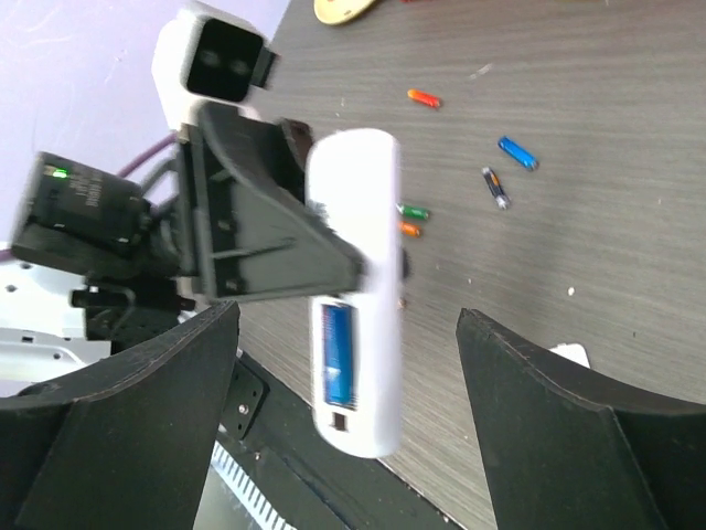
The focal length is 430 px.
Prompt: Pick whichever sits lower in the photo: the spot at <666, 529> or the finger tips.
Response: In the photo, the spot at <666, 529> appears lower than the finger tips.

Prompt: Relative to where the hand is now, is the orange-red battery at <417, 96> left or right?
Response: Right, no doubt.

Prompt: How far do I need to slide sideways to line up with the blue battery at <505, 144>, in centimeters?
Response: Approximately 13.1 cm to the right.

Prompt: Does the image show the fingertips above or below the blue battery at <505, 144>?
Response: The fingertips appear below the blue battery at <505, 144> in the image.

